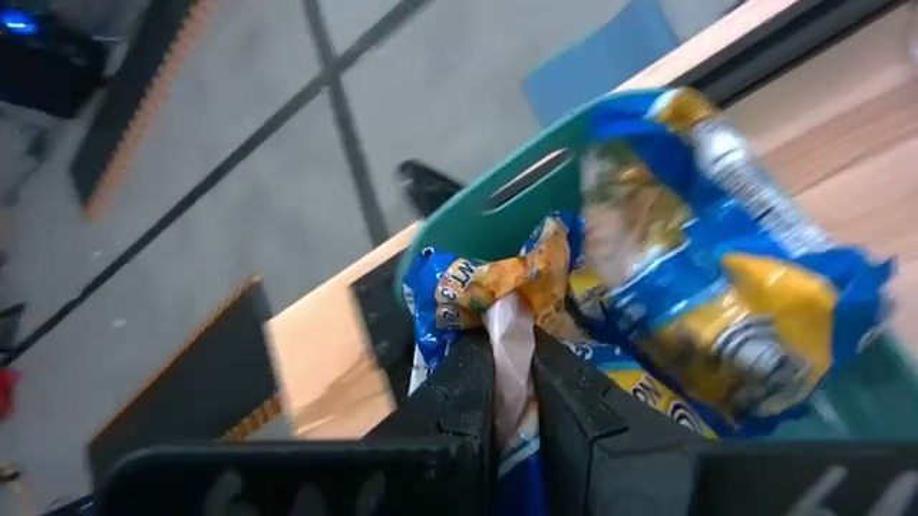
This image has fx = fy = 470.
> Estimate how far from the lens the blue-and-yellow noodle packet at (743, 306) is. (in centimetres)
11.7 cm
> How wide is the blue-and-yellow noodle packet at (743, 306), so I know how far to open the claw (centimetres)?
5.9 cm
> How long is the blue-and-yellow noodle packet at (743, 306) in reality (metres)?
0.087 m
